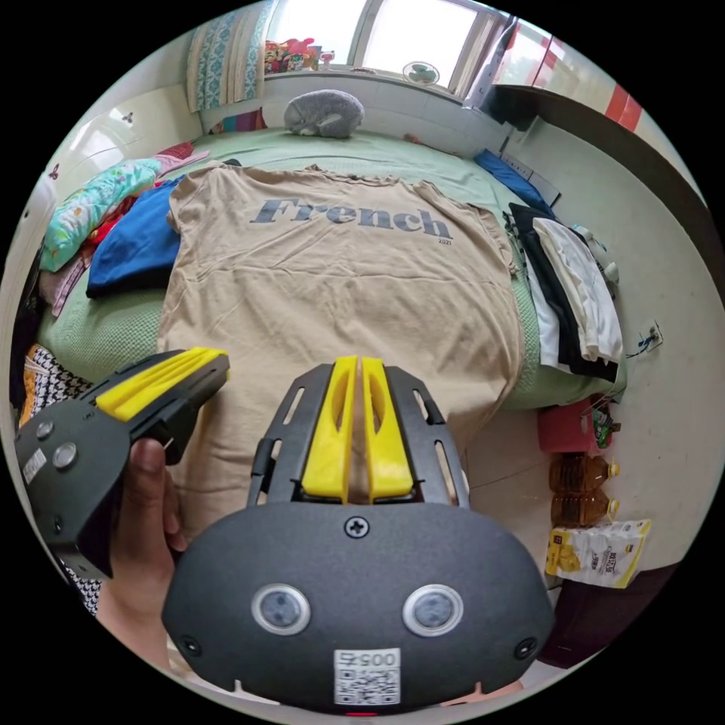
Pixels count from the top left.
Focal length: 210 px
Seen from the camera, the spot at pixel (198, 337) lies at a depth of 21.2 centimeters.
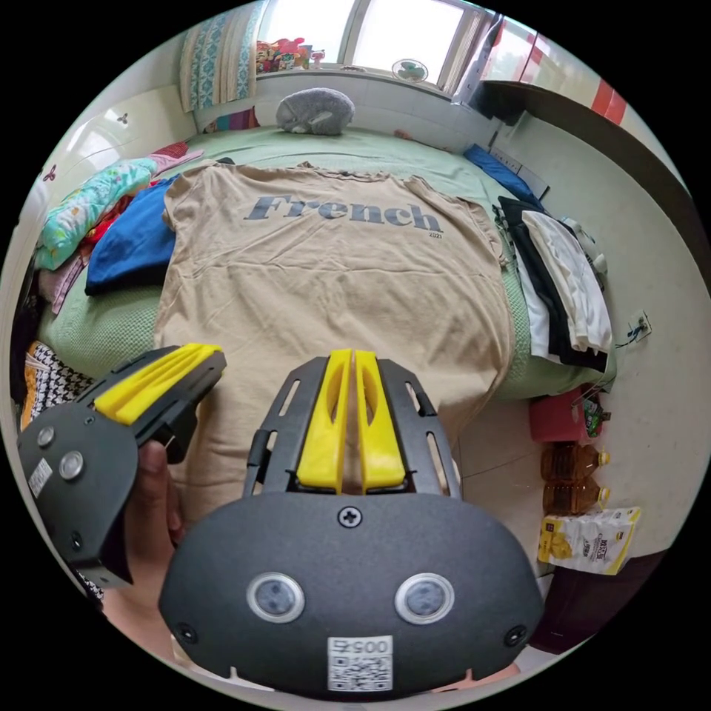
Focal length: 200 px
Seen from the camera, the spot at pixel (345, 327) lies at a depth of 23.9 centimeters.
